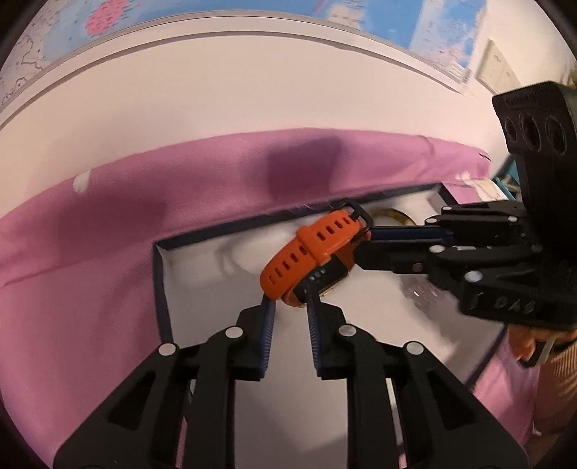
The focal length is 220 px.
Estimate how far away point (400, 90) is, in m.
0.198
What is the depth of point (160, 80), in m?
0.117
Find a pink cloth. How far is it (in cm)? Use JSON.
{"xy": [197, 186], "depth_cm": 18.4}
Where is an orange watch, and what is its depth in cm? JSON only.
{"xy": [319, 254], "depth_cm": 9.4}
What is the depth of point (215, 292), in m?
0.141
